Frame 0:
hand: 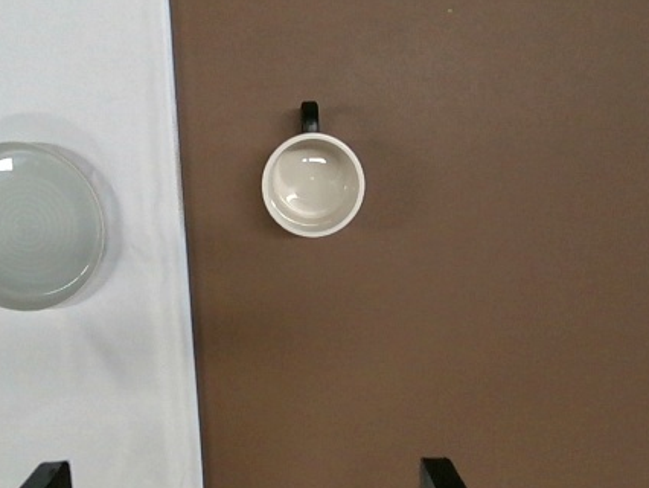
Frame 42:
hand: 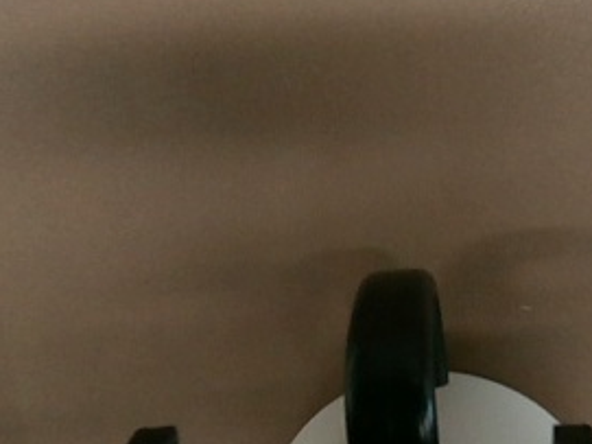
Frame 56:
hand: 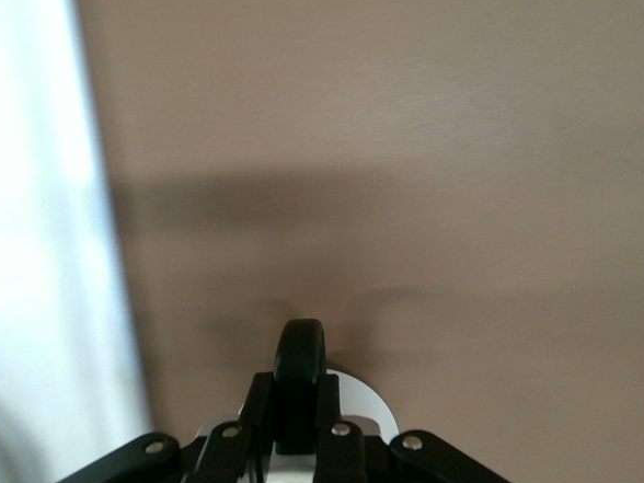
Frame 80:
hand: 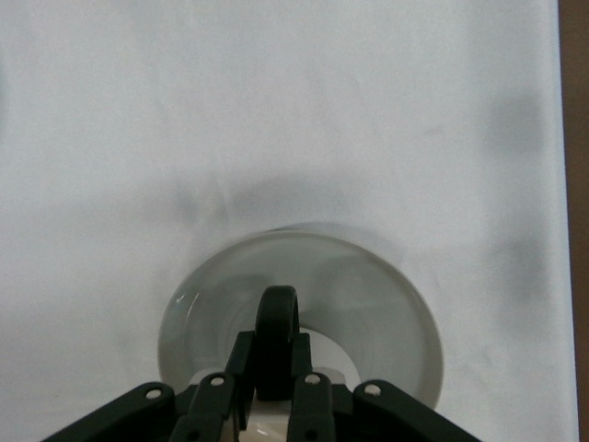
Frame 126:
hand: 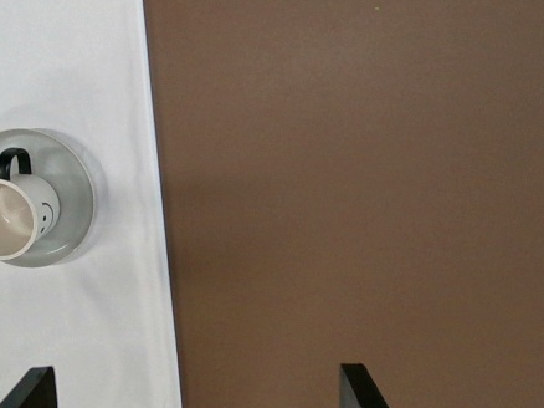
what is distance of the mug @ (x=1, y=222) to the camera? ~57.8 cm.
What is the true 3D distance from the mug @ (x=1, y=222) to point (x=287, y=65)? ~40.9 cm.
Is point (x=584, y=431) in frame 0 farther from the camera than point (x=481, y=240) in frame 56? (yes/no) Yes.
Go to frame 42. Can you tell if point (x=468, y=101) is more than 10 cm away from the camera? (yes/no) Yes.
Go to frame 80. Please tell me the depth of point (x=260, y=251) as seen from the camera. ~21.9 cm.
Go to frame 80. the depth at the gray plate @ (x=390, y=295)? ~21.6 cm.
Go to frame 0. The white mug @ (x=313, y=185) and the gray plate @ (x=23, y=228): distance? ~32.1 cm.
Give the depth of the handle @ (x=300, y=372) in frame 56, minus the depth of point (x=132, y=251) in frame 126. -48.5 cm.
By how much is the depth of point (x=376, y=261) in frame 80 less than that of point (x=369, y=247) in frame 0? 43.0 cm.
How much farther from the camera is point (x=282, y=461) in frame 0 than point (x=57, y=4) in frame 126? 11.1 cm.
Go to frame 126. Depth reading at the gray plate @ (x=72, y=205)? ~61.5 cm.
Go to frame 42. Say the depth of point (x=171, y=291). ~22.9 cm.
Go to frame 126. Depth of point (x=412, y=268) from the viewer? ~65.2 cm.
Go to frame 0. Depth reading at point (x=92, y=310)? ~64.7 cm.
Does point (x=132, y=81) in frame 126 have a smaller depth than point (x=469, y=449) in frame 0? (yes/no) Yes.
